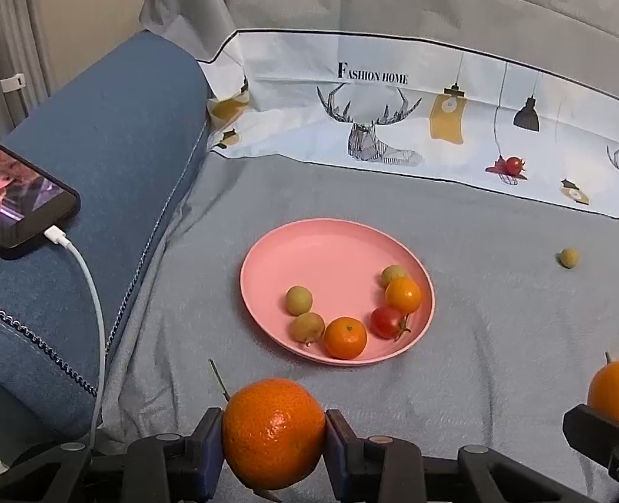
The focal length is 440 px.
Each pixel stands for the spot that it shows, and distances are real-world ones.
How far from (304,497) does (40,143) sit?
403 mm

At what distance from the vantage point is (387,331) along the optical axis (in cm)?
41.6

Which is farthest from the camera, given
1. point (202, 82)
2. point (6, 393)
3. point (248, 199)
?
point (202, 82)

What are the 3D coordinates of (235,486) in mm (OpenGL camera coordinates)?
(-57, -184, -306)

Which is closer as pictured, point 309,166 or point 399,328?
point 399,328

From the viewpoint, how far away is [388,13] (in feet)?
2.18

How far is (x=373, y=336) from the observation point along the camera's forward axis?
0.42 meters

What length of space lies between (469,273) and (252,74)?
1.599 ft

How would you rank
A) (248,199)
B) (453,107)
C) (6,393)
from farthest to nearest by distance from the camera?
(453,107) > (248,199) > (6,393)

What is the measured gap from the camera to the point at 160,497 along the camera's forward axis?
0.07 metres

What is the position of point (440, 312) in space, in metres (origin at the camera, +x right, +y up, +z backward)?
(0.143, -0.063, -0.458)

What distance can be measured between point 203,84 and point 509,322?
1.771ft

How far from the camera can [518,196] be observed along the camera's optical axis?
656mm

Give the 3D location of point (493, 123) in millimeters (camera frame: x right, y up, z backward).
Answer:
(352, 254, -765)

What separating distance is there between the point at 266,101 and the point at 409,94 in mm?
253

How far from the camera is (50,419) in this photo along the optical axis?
25.2cm

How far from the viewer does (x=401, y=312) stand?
427 millimetres

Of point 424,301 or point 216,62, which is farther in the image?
point 216,62

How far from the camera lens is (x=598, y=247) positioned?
0.58 metres

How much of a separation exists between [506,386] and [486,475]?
35.8 centimetres

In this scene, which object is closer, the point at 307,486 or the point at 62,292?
the point at 62,292

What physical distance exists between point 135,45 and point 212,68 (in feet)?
0.45

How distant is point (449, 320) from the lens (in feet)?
1.48
